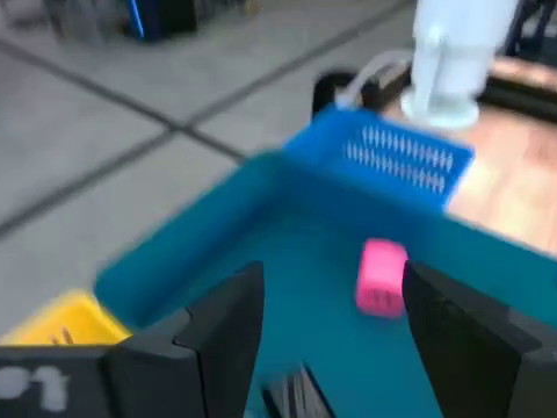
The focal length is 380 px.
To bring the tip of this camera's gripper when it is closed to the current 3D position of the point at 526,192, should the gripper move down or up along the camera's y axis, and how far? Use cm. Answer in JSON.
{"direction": "up", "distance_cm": 3.8}

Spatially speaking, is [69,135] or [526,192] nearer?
[526,192]

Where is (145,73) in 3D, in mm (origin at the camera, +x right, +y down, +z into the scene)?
(-915, -935, 2662)

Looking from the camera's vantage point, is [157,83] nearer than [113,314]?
No

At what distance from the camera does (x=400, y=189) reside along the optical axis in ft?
1.246

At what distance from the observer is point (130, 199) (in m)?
1.674

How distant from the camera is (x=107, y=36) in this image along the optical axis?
3.232 metres

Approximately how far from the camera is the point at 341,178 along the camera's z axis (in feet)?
0.997

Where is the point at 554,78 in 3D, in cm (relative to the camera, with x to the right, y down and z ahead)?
(43.1, -20.4, 55.7)

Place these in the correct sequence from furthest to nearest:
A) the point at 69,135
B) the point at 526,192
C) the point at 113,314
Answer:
1. the point at 69,135
2. the point at 526,192
3. the point at 113,314

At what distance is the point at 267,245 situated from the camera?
1.091ft

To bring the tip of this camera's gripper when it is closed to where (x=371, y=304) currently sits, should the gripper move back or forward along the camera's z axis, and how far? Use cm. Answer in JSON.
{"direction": "forward", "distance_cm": 16.5}

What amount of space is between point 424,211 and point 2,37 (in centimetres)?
406.8

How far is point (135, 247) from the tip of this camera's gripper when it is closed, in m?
0.179

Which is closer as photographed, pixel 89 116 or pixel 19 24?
pixel 89 116

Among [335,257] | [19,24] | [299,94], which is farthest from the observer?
[19,24]

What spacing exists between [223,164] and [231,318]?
179.4cm

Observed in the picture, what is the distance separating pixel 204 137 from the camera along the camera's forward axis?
6.626 feet

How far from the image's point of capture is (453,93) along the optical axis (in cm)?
43.2

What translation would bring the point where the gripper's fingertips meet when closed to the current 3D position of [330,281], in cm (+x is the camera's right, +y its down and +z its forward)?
(2.5, 3.9, 19.5)

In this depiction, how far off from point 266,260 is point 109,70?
9.422 ft

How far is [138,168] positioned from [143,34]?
5.360 ft

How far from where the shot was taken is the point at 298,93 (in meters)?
2.373

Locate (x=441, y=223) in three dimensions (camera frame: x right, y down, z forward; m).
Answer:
(0.118, 0.010, 0.264)

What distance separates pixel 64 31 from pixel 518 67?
3.587 meters

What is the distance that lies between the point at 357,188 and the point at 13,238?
1.653 metres

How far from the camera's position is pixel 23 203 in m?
1.681
